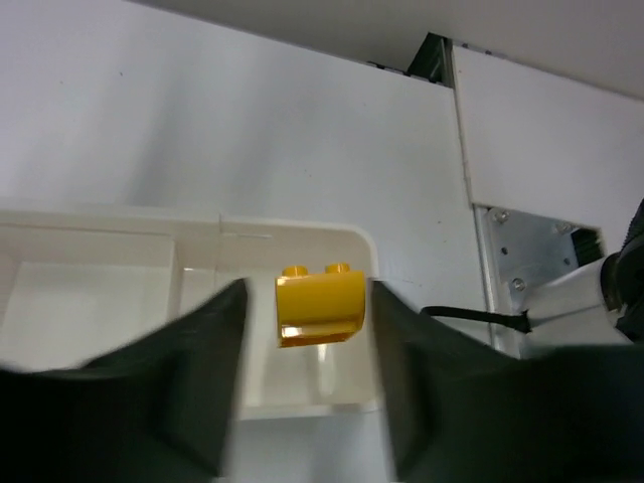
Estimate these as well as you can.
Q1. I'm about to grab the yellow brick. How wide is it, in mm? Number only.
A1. 29

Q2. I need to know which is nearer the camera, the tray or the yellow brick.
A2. yellow brick

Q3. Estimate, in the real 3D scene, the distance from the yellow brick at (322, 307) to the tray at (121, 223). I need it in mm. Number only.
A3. 120

